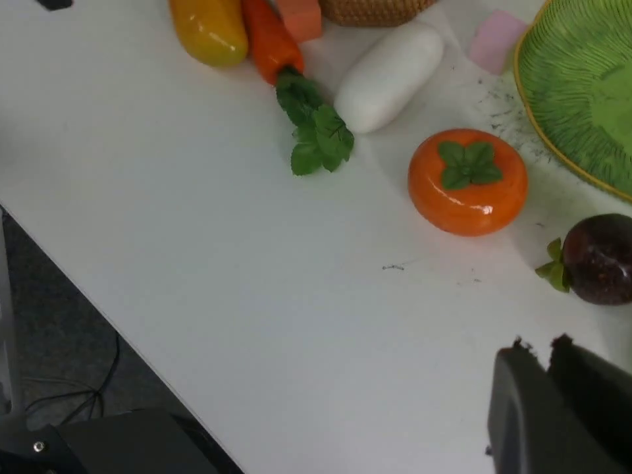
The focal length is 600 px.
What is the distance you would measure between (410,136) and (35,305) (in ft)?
3.546

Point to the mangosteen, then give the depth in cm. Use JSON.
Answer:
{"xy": [606, 258], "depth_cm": 39.9}

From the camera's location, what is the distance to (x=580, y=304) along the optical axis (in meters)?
0.444

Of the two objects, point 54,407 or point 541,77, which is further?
point 54,407

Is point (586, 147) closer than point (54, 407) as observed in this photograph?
Yes

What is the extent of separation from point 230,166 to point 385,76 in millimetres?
150

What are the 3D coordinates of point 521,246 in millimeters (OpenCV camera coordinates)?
(159, 7, 467)

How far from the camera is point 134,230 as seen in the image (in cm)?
49.3

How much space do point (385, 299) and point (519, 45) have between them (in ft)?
0.788

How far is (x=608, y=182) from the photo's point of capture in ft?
1.587

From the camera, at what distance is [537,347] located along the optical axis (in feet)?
1.413

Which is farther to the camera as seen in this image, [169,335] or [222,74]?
[222,74]

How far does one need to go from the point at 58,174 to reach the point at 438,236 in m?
0.331

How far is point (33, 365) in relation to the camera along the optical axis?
125.1cm

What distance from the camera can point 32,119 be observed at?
55.2 cm

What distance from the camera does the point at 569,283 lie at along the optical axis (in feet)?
1.406

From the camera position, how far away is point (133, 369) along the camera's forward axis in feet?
4.041

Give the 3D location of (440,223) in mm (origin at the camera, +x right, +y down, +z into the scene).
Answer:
(92, -10, 446)
